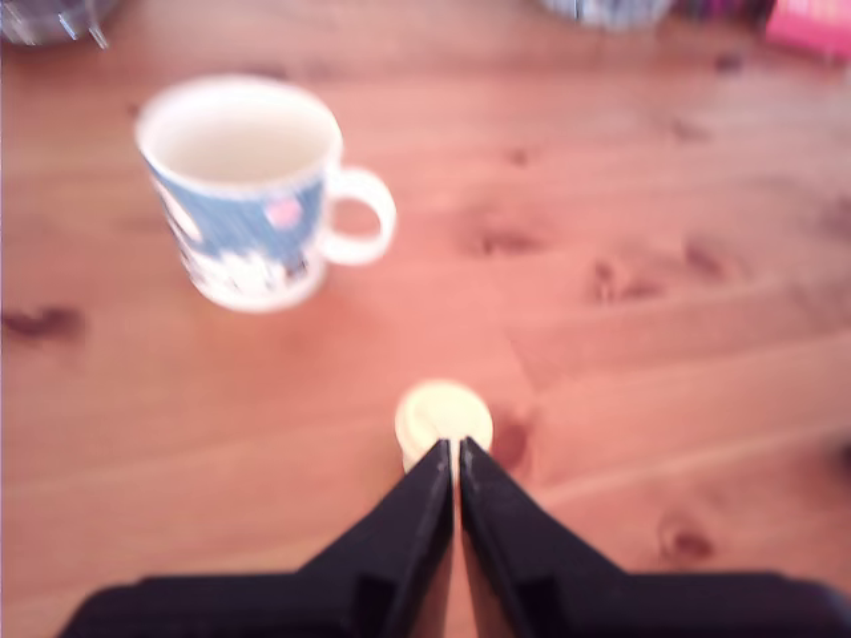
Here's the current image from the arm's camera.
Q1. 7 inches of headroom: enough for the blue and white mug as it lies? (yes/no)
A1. yes

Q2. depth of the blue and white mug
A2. ~12.2 inches

